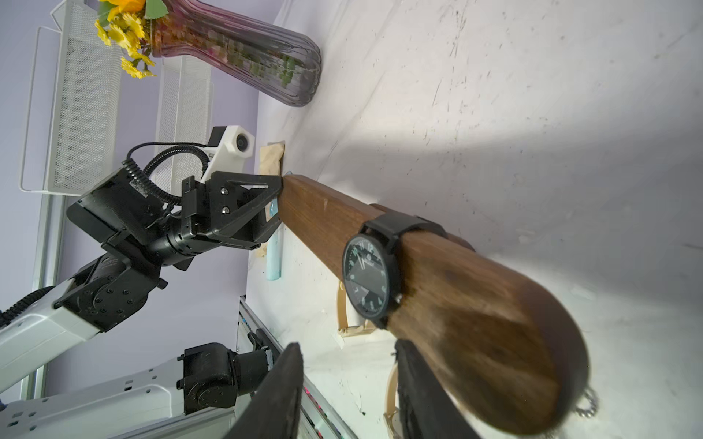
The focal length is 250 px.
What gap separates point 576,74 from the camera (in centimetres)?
13.6

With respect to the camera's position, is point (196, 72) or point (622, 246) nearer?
point (622, 246)

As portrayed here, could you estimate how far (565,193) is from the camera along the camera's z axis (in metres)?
0.14

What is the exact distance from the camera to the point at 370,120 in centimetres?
28.2

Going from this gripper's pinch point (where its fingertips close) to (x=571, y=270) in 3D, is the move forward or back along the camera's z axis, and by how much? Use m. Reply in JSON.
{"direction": "forward", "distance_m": 0.038}

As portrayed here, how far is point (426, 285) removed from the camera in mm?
106

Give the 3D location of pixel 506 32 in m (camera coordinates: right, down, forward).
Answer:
(0.109, -0.116, 0.168)

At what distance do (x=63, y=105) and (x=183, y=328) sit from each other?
0.53 metres

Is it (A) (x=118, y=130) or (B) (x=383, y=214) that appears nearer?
(B) (x=383, y=214)

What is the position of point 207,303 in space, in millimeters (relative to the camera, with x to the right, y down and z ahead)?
(-395, 234, 695)

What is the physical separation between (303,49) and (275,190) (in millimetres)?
245

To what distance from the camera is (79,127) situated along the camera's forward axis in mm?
508

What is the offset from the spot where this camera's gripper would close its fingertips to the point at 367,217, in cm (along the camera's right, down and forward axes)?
(1.1, -4.9, 5.0)

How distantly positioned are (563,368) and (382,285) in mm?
66

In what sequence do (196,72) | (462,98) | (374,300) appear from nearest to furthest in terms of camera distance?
(374,300), (462,98), (196,72)

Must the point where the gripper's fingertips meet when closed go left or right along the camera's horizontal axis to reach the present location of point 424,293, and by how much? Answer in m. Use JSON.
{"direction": "right", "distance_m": 0.033}

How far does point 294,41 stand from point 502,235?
37.6 cm

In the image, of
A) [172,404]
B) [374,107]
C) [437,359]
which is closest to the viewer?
[437,359]

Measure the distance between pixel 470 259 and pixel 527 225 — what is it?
0.09 meters

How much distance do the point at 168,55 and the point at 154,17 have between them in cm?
5.5

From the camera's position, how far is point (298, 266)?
1.374ft

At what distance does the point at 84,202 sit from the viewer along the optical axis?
255mm

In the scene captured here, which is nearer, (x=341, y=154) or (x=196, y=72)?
(x=341, y=154)

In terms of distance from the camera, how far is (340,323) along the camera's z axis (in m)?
0.27

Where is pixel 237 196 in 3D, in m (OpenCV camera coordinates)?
(-0.118, -0.018, 0.264)

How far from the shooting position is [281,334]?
18.05 inches

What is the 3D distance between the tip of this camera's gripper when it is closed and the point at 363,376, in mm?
203
